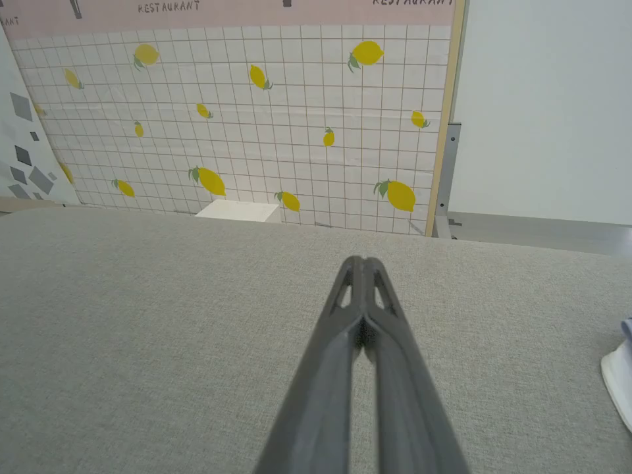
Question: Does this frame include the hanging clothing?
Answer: no

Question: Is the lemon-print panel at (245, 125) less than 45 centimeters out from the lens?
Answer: no

